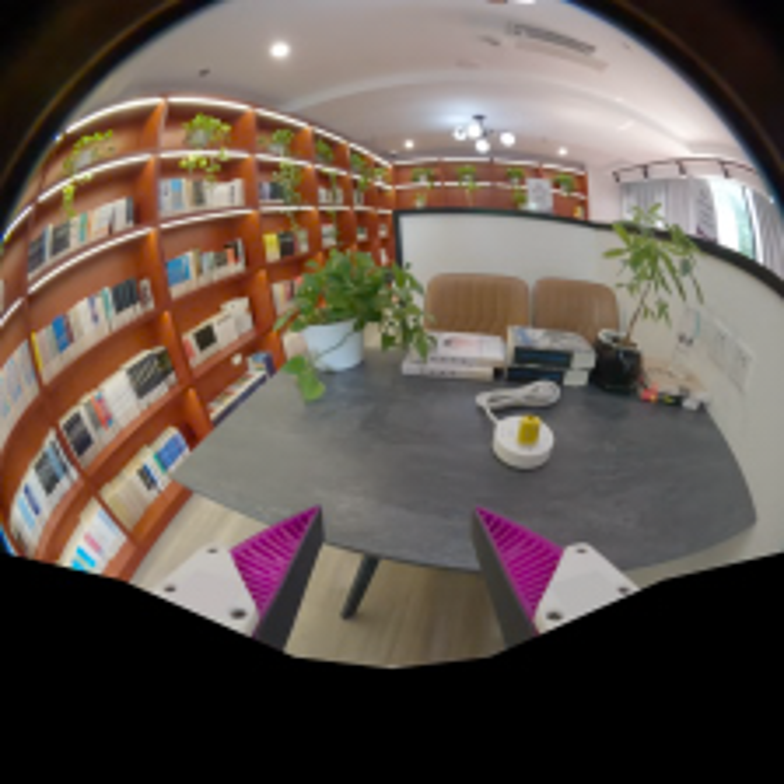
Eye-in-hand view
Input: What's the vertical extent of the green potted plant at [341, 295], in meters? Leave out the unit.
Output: 0.274
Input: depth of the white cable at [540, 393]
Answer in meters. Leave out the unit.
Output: 0.541
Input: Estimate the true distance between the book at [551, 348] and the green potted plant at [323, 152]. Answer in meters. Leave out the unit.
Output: 2.951
